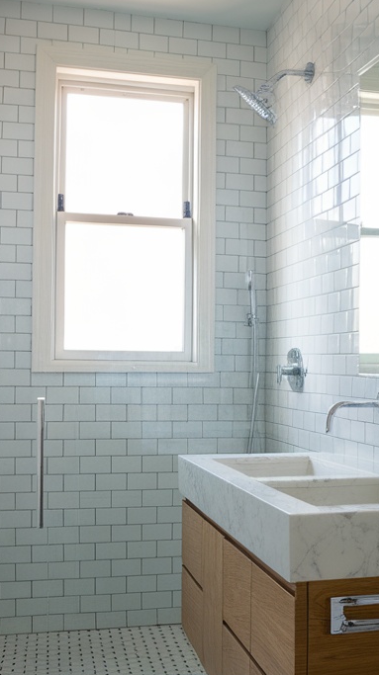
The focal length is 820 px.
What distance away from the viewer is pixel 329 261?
3.18 metres

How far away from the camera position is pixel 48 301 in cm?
389

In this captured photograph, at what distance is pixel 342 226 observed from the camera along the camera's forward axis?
3.03m

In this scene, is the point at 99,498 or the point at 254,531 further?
the point at 99,498

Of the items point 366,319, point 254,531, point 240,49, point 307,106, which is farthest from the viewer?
point 240,49

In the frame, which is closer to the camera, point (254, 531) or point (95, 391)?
point (254, 531)

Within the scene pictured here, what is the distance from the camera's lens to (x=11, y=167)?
154 inches

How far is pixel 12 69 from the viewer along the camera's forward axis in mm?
3934

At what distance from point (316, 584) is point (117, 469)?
221cm

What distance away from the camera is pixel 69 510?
3760mm

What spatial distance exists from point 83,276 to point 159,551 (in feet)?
4.44

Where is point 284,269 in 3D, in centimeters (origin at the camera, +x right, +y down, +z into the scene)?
(44, -31, 382)

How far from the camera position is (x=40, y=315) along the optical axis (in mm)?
3867

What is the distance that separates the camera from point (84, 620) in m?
3.73

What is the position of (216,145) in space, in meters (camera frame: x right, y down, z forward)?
(0.13, -0.92, 4.06)

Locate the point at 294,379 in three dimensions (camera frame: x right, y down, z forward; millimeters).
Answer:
(454, 186, 3529)

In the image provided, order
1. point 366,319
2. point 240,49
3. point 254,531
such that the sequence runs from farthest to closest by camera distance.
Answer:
point 240,49 → point 366,319 → point 254,531

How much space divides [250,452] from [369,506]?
87.7 inches

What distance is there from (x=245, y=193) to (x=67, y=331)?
1.10 metres

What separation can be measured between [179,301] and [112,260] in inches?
14.7

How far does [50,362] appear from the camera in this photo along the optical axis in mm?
3869

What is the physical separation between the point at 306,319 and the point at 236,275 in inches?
26.8

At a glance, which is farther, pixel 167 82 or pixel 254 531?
pixel 167 82
